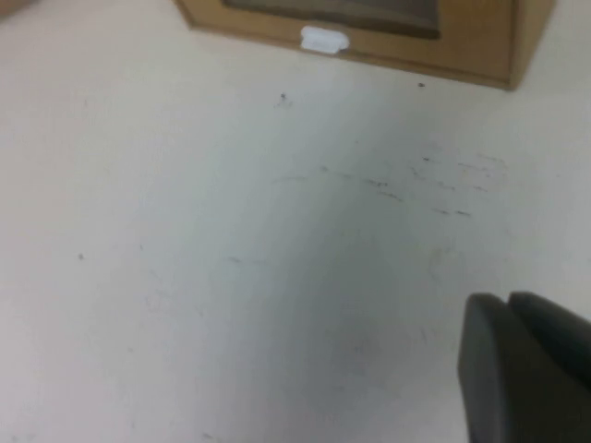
Estimate the distance between the camera and the boxes at (471,53). Answer in mm. Return JSON.
Answer:
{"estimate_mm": 381}
Estimate the distance between the camera and pixel (358,343). Answer in mm. Return JSON.
Answer:
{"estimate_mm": 332}
Estimate the distance between the camera and pixel (342,228). Answer in mm. Return JSON.
Answer:
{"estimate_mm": 377}
